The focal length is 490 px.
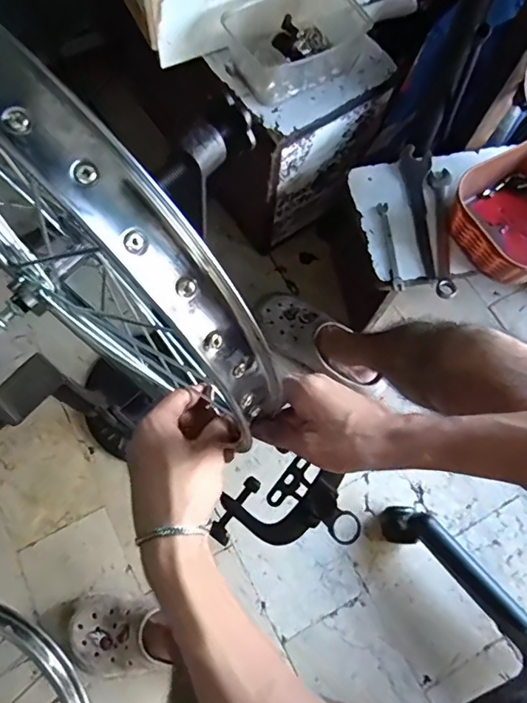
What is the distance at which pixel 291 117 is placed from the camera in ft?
2.198

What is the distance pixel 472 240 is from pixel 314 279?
0.333 metres

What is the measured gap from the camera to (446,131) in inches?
27.99

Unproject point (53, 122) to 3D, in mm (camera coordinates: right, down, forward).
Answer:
(-92, -101, 213)

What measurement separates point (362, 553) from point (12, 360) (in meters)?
0.671

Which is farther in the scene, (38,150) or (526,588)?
(526,588)

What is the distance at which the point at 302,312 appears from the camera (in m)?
0.850

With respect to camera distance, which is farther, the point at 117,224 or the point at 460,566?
the point at 460,566

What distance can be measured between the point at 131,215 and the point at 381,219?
1.761ft

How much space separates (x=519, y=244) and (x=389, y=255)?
19.0 cm

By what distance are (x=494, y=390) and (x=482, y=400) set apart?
0.012 m

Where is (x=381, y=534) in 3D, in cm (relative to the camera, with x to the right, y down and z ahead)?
(18.6, 29.0, 78.7)

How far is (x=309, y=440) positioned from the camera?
0.370 m

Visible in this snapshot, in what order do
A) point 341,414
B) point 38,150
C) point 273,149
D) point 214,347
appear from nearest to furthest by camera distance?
point 38,150, point 214,347, point 341,414, point 273,149

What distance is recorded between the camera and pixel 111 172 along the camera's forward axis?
222mm

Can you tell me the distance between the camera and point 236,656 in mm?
276

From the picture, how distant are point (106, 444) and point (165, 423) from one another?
0.514 meters

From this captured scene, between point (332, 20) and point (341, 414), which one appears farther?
point (332, 20)

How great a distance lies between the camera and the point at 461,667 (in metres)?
0.744

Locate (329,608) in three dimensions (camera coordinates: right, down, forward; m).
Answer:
(0.100, 0.391, 0.755)

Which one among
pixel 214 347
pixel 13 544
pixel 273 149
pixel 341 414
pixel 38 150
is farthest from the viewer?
pixel 13 544

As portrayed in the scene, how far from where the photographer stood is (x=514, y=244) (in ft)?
2.318

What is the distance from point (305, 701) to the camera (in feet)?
0.915
